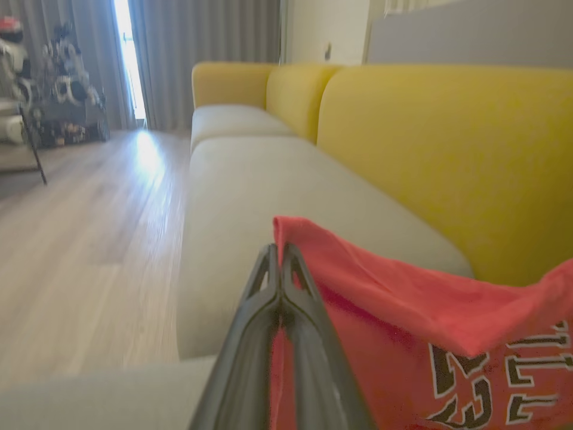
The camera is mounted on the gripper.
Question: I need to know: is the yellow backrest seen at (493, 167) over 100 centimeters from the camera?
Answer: No.

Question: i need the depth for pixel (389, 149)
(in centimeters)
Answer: Around 89.9 centimeters.

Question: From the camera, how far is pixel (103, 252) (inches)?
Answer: Around 44.4 inches.

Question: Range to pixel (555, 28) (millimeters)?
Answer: Around 704 millimeters.

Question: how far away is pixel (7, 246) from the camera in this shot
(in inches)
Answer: Around 43.7 inches.

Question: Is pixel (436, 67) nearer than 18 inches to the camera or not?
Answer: No.

